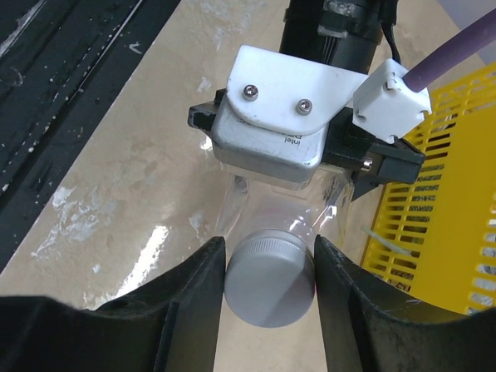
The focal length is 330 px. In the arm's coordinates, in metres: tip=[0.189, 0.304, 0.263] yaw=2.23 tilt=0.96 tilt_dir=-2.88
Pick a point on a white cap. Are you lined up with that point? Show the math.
White cap: at (270, 283)
Spot straight below the gripper: (269, 244)
Offset right in the image ≈ -0.006 m
Offset up in the image ≈ -0.014 m
Image right, in the arm's axes = (cos(yaw), sin(yaw)) = (cos(2.23), sin(2.23)) = (-0.612, 0.790)
Image up, in the arm's axes = (-sin(yaw), cos(yaw)) = (-0.790, -0.612)
Move = offset right · image right + offset up · image up = -0.006 · (-0.612, 0.790) + (-0.014) · (-0.790, -0.612) = (0.015, 0.004) m
Goal = tip + move = (0.189, 0.304) + (0.015, 0.004) = (0.204, 0.308) m
Distance to move = √(0.015² + 0.004²) = 0.016 m
Lined up (within 0.02 m)? 0.016 < 0.02, so yes
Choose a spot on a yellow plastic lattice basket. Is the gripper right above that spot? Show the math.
Yellow plastic lattice basket: at (462, 220)
Spot straight below the gripper: (269, 244)
Offset right in the image ≈ 0.303 m
Offset up in the image ≈ -0.006 m, ignoring height (the point only appears above the landing spot because of the viewpoint)
Image right, in the arm's axes = (cos(yaw), sin(yaw)) = (cos(2.23), sin(2.23)) = (-0.612, 0.790)
Image up, in the arm's axes = (-sin(yaw), cos(yaw)) = (-0.790, -0.612)
Move = offset right · image right + offset up · image up = 0.303 · (-0.612, 0.790) + (-0.006) · (-0.790, -0.612) = (-0.181, 0.243) m
Goal = tip + move = (0.189, 0.304) + (-0.181, 0.243) = (0.008, 0.547) m
Distance to move = √((-0.181)² + 0.243²) = 0.303 m
Lined up (within 0.02 m)? 0.303 ≥ 0.02, so no
